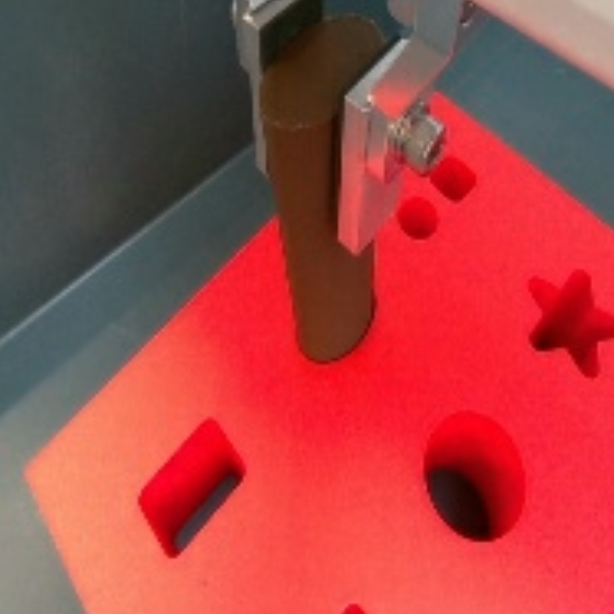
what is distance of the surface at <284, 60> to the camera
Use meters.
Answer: Approximately 0.126 m.
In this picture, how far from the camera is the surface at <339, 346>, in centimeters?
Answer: 19.8 cm from the camera.
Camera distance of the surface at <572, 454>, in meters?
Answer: Close to 0.186 m.
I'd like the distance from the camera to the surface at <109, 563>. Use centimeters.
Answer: About 17.7 cm from the camera.
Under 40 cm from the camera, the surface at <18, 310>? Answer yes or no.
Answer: Yes.
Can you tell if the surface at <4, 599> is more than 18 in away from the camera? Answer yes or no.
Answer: No.
